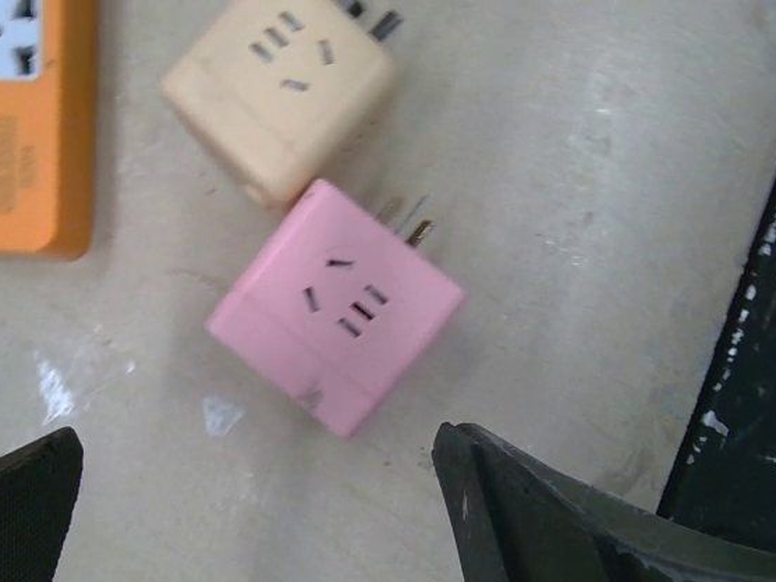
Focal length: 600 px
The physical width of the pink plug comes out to 57 mm.
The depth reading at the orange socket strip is 213 mm.
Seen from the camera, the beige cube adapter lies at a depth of 182 mm.
